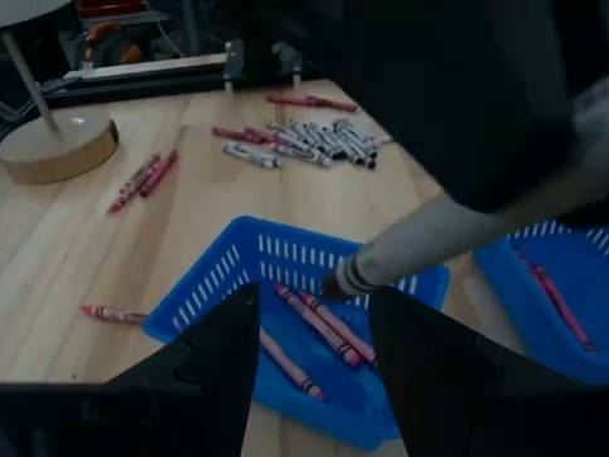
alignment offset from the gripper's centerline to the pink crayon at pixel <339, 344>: Right 1.0 inches; down 4.2 inches
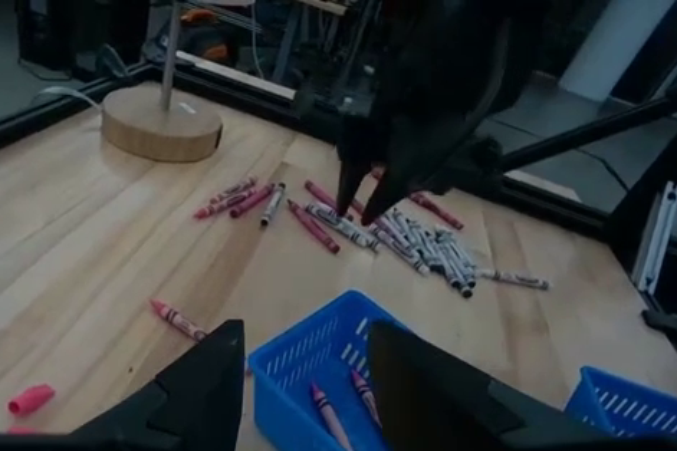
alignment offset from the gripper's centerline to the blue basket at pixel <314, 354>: Right 0.8 inches; down 4.4 inches
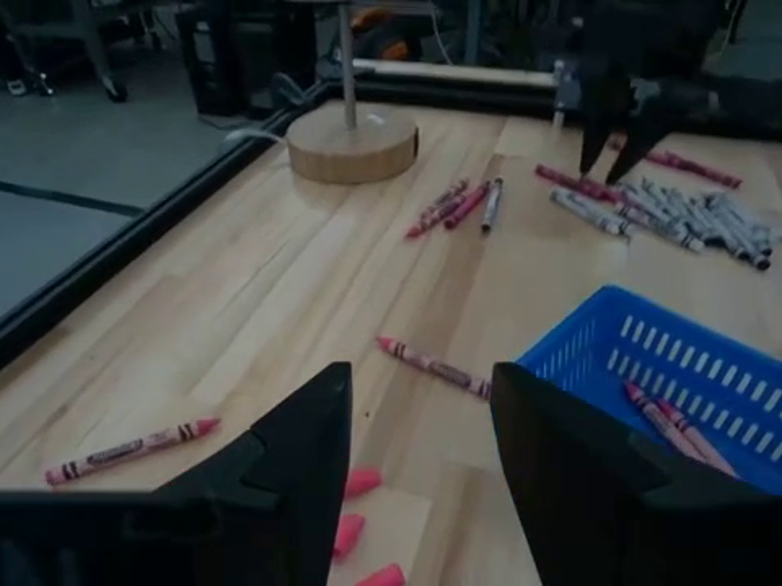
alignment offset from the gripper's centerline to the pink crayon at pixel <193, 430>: Left 4.7 inches; down 4.6 inches
